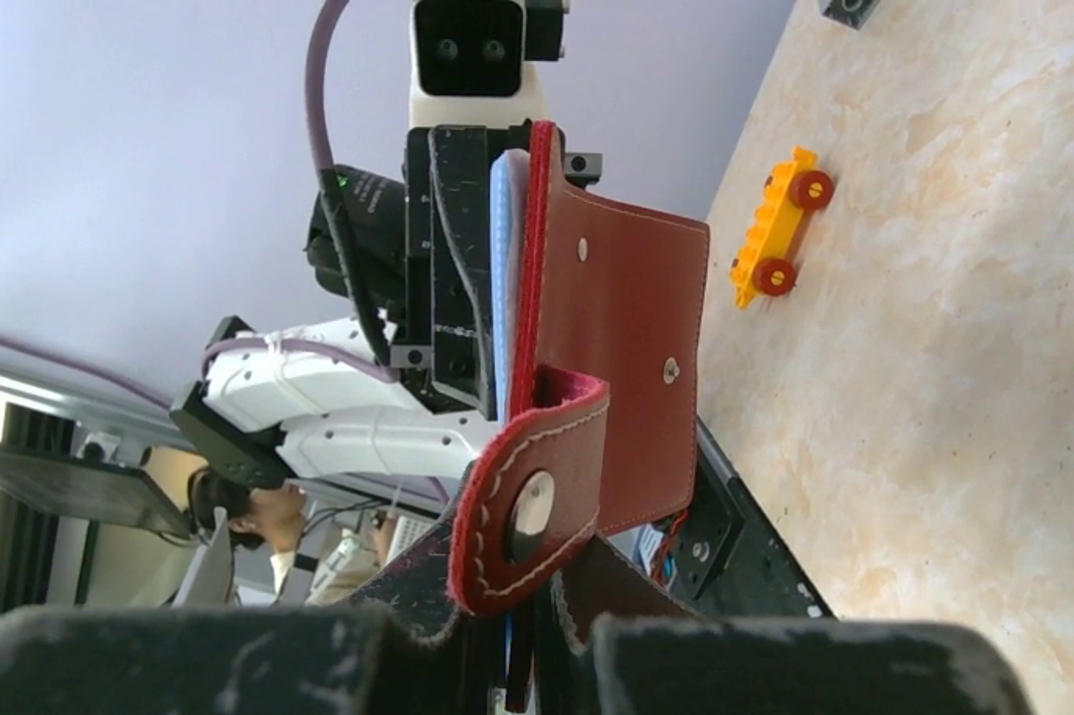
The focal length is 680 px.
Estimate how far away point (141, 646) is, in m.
0.032
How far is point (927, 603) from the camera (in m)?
0.280
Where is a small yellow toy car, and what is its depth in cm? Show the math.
Position in the image: (799, 186)
Opposite edges: (752, 299), (813, 154)
Size in pixels = √((813 − 752)² + (299 − 154)²) = 157 px
True size ≈ 11.1 cm
Depth = focal length × true size ÷ size in pixels = 680 × 11.1 ÷ 157 = 48.1 cm
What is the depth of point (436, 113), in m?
0.274
